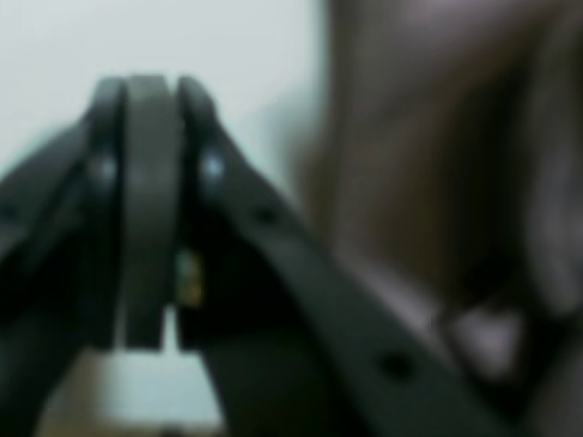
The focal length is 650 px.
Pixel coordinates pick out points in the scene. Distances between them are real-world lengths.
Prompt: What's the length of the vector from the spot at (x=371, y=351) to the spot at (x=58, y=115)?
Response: ~3.3 in

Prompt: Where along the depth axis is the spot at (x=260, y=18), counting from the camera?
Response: ~5.4 in

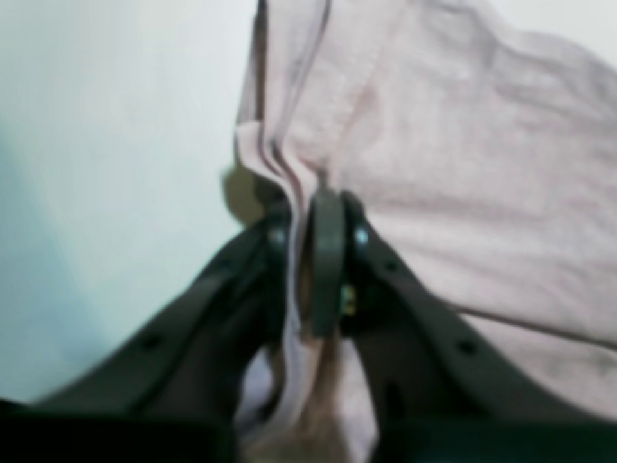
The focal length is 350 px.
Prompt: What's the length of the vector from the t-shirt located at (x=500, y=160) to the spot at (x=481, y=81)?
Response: ~1.1 in

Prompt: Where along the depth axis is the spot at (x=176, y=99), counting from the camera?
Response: ~4.3 in

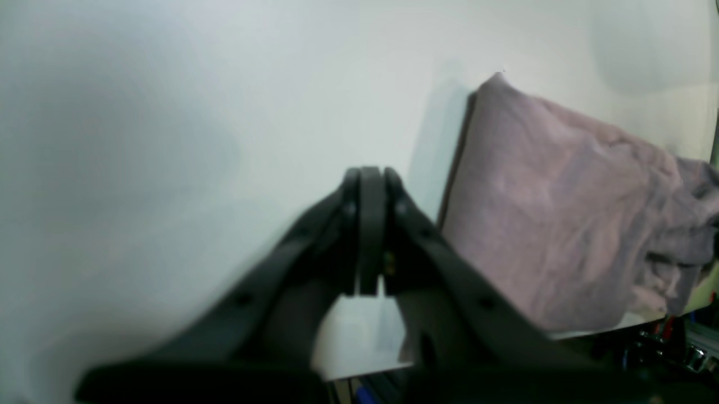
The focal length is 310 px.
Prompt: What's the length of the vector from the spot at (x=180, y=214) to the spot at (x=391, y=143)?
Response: ~3.9 in

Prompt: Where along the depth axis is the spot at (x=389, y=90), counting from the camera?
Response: ~5.8 in

